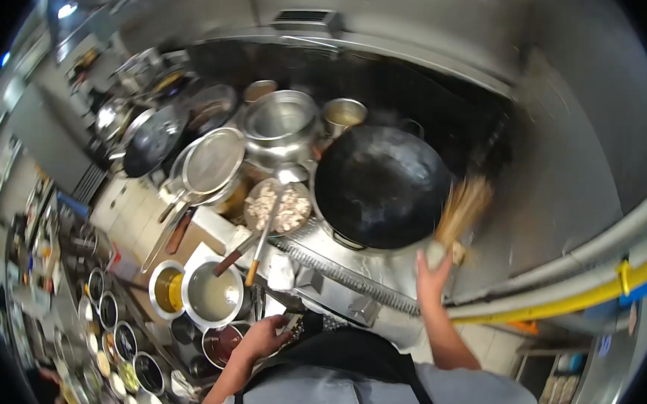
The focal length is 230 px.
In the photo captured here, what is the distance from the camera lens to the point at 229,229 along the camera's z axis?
2.481ft

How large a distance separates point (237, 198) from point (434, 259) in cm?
63.1

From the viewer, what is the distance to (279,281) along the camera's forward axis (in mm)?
621

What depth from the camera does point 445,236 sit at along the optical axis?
18.46 inches

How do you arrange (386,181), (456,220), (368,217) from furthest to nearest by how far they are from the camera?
1. (386,181)
2. (368,217)
3. (456,220)

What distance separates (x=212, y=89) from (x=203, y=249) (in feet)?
2.87

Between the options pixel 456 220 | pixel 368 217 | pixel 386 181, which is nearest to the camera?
pixel 456 220

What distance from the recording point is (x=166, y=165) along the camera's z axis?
2.659ft

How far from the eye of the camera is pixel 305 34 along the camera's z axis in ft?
2.37

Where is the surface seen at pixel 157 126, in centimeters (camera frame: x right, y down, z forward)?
(-85.2, -38.4, 90.2)

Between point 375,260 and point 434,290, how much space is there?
0.33m

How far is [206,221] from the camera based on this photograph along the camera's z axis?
778mm

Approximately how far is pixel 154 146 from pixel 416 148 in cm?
118.1

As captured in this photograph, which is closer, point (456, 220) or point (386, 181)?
point (456, 220)

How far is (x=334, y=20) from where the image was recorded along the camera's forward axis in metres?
0.73

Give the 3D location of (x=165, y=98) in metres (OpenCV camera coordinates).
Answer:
(-1.056, -0.689, 1.147)

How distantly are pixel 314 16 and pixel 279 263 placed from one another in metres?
0.90

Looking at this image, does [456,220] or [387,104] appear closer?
[456,220]

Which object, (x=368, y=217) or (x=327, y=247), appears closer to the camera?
(x=368, y=217)

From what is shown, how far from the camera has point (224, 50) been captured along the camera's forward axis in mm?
1031

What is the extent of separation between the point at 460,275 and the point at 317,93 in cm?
90.4

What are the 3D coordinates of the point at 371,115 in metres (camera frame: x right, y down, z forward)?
(0.198, -0.360, 0.897)

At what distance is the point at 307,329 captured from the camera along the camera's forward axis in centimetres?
124.8
